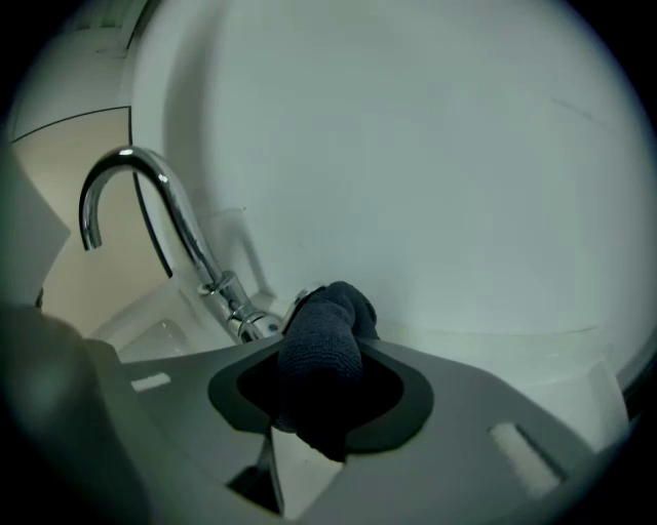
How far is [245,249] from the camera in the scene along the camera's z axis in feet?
0.662

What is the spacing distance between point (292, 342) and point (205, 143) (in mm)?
264

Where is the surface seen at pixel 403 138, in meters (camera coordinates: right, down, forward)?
(0.054, -0.081, 0.082)

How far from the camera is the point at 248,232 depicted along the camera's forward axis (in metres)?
0.183

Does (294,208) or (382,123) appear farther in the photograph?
(294,208)

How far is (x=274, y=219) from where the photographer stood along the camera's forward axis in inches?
6.14

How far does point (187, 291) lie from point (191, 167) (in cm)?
31.9

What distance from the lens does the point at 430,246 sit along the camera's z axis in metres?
0.106

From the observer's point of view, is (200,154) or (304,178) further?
(200,154)

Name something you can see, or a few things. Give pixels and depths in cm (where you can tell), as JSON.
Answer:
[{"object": "faucet", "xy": [183, 217]}, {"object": "dark cloth", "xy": [320, 353], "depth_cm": 6.7}]

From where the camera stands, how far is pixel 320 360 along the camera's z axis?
65 mm

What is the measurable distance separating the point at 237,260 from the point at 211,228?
0.076 metres

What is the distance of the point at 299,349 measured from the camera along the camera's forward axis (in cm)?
6.9

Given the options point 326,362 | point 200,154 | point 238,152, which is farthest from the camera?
point 200,154

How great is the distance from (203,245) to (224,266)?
0.491ft

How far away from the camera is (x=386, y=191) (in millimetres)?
104

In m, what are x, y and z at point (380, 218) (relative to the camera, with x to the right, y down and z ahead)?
(0.045, -0.031, 0.115)

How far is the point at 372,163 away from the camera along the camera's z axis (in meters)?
0.099
